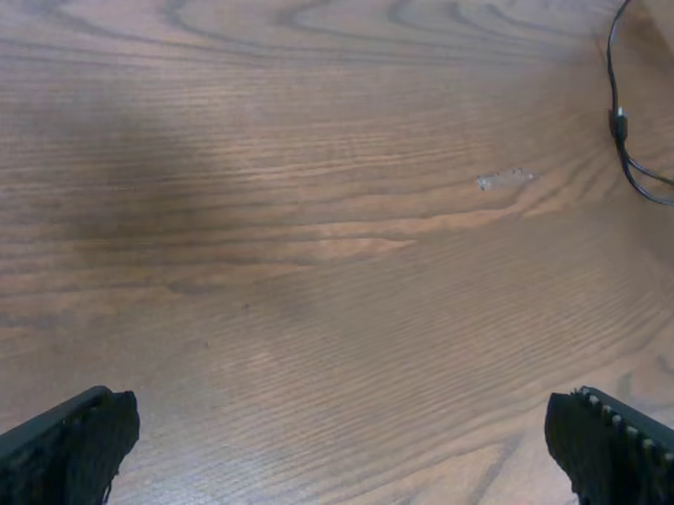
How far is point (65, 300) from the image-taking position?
28.6 cm

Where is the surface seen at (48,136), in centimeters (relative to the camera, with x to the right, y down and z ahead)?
(-20.0, -8.0, 31.7)

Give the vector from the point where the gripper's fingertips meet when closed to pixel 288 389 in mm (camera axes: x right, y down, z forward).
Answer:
(-35, 61, 223)

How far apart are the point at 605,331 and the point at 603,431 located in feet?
1.455

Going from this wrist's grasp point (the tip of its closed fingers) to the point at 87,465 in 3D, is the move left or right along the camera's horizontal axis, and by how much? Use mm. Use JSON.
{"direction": "left", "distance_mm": 44}

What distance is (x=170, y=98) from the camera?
363 mm

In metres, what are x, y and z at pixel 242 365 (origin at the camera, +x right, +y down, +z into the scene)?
(-0.064, 0.077, 0.312)

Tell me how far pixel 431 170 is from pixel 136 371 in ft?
1.009

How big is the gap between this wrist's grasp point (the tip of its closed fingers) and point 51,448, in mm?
51

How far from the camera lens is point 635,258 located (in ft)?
1.681

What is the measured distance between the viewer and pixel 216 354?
1.011ft

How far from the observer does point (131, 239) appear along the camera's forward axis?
12.35 inches

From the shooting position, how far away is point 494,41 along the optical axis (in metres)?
0.558

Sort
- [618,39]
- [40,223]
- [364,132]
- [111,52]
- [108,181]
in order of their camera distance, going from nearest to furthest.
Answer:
1. [40,223]
2. [108,181]
3. [111,52]
4. [364,132]
5. [618,39]

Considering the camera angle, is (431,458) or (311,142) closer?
(431,458)

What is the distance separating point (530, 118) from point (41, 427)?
566mm

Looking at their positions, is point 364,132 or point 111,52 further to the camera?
point 364,132

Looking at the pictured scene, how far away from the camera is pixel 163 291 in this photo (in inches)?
12.19

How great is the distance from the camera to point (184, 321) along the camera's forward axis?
0.308m

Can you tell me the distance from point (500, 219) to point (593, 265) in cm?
12.5

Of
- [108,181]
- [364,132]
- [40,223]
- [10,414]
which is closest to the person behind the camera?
[10,414]

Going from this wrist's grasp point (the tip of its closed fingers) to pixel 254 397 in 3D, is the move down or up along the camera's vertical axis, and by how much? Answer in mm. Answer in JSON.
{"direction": "down", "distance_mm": 64}

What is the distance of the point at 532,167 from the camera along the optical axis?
1.640ft

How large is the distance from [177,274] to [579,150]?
0.484 meters

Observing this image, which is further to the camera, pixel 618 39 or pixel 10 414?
pixel 618 39

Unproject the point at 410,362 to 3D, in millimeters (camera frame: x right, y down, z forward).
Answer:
(58, 87, 360)

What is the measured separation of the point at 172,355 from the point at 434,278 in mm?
221
